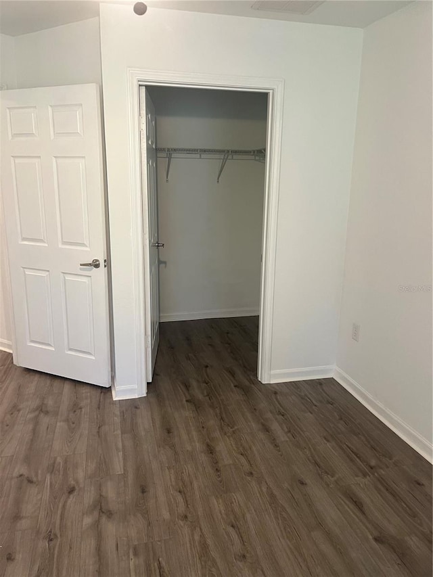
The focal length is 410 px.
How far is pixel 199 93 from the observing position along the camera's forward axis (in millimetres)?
4086

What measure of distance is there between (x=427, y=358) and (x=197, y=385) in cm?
162

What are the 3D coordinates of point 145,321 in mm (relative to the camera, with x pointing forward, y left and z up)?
(2947, 516, -240)

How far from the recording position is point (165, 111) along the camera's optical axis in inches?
163

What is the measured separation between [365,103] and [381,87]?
0.60 ft

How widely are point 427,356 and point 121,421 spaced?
1917 mm

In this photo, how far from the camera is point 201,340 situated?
4051 millimetres

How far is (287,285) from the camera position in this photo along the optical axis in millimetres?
3061

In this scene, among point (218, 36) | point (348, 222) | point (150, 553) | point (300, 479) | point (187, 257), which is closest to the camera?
point (150, 553)

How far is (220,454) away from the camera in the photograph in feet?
7.72

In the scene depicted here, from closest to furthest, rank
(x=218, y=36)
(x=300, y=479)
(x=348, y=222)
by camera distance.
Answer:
(x=300, y=479) < (x=218, y=36) < (x=348, y=222)

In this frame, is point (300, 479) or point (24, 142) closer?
point (300, 479)

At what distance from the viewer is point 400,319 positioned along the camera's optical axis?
254cm

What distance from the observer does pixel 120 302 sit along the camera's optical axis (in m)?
2.83

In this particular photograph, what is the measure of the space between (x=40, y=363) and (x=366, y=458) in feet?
8.11

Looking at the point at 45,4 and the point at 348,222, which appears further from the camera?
the point at 348,222

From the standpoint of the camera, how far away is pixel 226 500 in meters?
2.01

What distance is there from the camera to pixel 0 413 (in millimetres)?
2711

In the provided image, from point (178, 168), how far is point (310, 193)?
5.94ft

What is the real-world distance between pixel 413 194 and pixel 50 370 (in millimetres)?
2864

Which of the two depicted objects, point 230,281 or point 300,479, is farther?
point 230,281

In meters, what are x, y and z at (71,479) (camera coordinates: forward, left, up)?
(2.13, 0.76, -1.00)

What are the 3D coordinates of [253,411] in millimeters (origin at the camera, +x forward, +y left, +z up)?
(2811, -254, -849)
